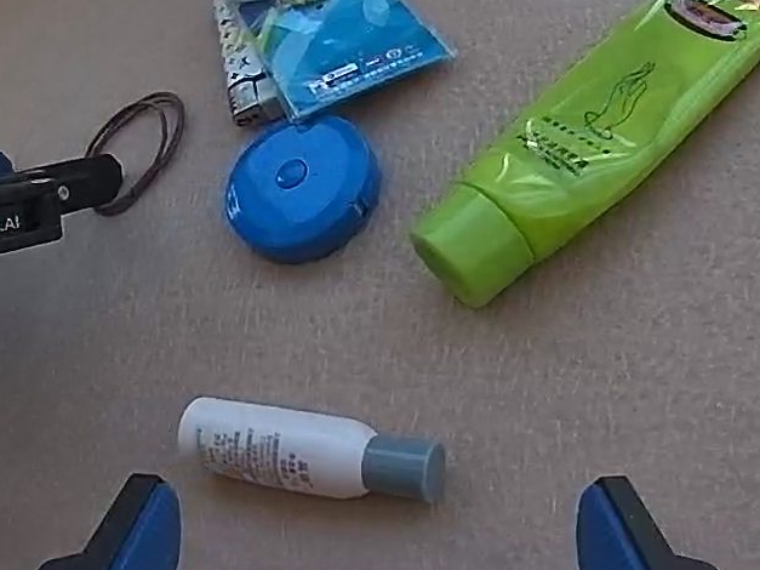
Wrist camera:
Input: Would a gripper entering from the right border of the photo reach the green tube sooner than one entering from the left border?
Output: Yes
Input: To bring the small white bottle at (300,450) into the middle of the view after focusing on the green tube, should I tell the operator to pan right or left?
Output: Left
Input: True or false: the small white bottle at (300,450) is not smaller than the green tube in real life?
Output: False
Input: After setting the jaws for the green tube and then reaching for the small white bottle at (300,450), is the jaw gap too wide or too narrow?
Output: Too wide
